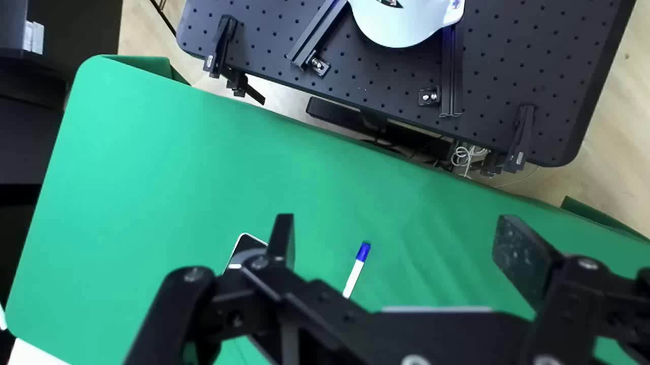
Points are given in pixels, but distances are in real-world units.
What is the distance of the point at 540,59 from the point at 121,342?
1003 millimetres

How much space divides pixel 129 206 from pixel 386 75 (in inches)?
24.58

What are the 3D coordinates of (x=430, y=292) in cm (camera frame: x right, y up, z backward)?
(20.5, -21.4, -73.6)

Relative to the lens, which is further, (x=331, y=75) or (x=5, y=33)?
(x=5, y=33)

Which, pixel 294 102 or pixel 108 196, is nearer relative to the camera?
pixel 108 196

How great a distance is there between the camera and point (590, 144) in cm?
139.8

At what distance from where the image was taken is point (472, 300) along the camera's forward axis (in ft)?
2.376

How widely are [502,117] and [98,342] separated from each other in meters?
0.962

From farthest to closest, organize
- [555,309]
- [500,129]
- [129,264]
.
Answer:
[129,264] > [500,129] > [555,309]

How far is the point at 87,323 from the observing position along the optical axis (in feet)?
2.808

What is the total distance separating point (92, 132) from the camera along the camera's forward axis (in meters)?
0.844

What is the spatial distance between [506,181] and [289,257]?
4.489 feet

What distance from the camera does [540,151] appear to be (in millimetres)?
573

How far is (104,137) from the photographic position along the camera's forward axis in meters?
0.839

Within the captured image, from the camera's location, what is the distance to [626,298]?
11.0 centimetres

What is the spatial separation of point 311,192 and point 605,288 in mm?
671

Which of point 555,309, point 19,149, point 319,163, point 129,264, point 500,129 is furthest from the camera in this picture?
point 19,149

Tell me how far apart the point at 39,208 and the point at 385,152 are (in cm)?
80.5

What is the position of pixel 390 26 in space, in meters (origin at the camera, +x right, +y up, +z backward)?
(0.102, 0.256, -0.600)

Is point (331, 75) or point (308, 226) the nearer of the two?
point (331, 75)

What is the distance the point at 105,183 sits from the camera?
0.842 metres

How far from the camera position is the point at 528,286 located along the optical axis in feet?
0.439

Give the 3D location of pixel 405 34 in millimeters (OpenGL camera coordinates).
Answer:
(125, 240, -594)
